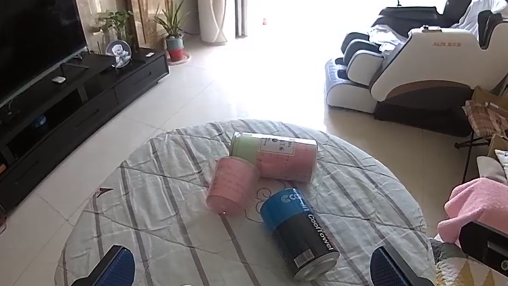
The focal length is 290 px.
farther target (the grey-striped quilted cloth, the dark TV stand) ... the dark TV stand
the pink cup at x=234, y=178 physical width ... 6 cm
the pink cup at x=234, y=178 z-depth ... 40 cm
